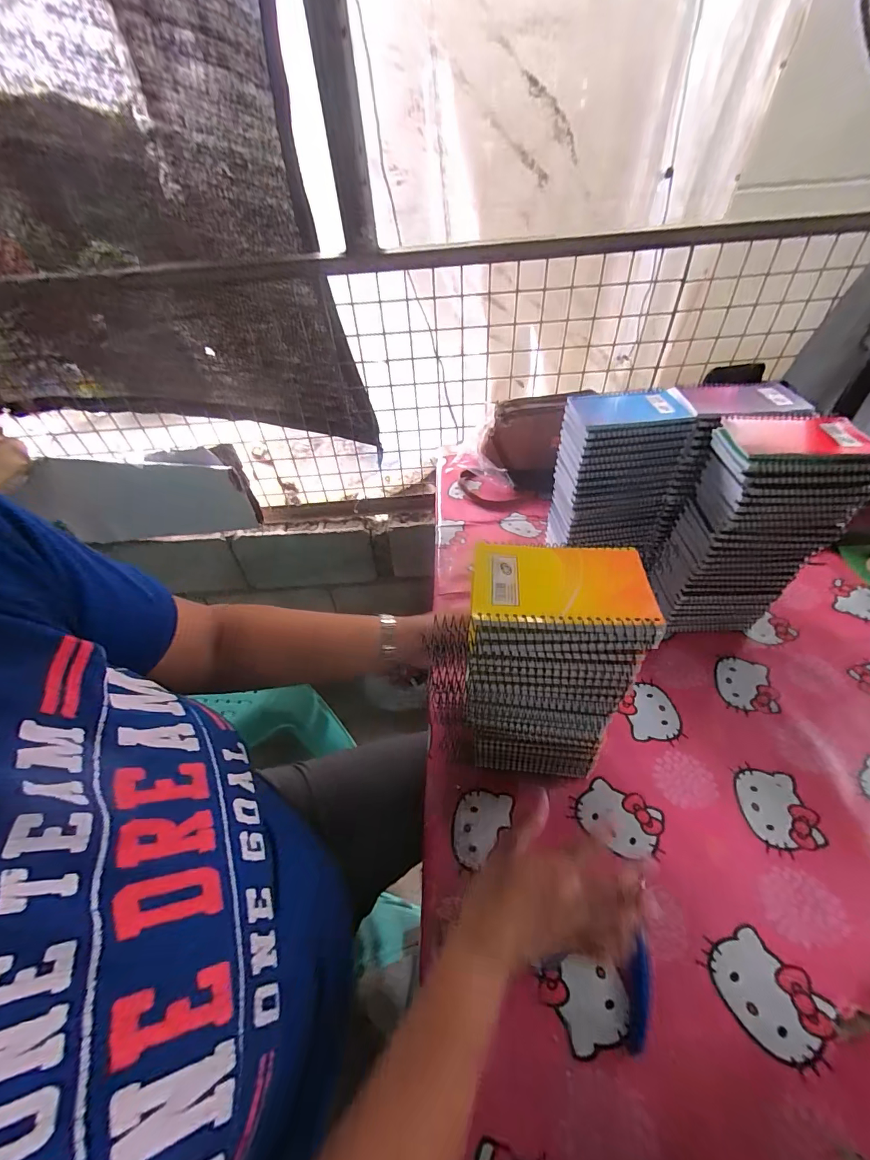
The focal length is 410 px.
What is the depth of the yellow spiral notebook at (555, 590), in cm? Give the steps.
Edges: (470, 585), (654, 594)
Actual span ≈ 14.2 cm
Span in pixels = √((654 - 470)² + (594 - 585)²) = 184 px
Depth = focal length × actual span / span in pixels = 410 × 14.2 / 184 = 31.6 cm
